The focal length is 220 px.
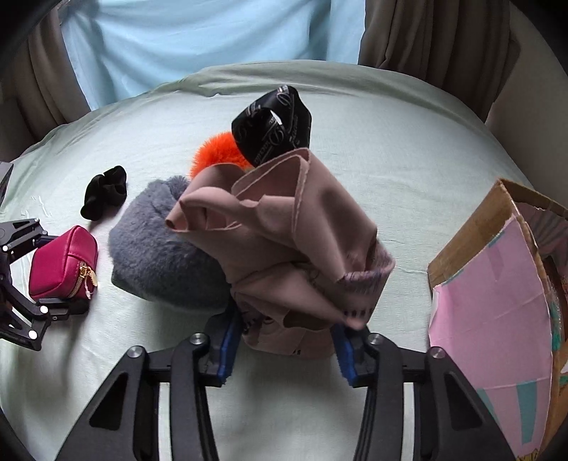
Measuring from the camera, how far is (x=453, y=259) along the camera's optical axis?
11.3cm

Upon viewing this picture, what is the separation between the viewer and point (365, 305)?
0.260 ft

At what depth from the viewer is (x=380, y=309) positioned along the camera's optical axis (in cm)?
13.9

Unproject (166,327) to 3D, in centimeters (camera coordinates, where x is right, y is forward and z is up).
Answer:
(-8.3, 13.1, -5.9)

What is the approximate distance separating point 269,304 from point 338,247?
0.038m

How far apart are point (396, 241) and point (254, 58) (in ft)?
2.704

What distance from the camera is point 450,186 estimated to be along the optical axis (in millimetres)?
209

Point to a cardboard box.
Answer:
(490,300)

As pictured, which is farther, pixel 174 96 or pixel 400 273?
pixel 174 96

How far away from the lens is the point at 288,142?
3.48 inches

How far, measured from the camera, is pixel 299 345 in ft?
0.352

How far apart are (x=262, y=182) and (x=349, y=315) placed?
0.202 ft

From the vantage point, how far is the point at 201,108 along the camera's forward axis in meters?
0.316

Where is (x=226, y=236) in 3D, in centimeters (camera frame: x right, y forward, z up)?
(-2.1, 7.7, 0.3)

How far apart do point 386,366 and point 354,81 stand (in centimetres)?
50.6

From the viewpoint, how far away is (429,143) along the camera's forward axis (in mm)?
263

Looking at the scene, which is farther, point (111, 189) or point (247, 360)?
point (111, 189)

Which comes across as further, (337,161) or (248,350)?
(337,161)
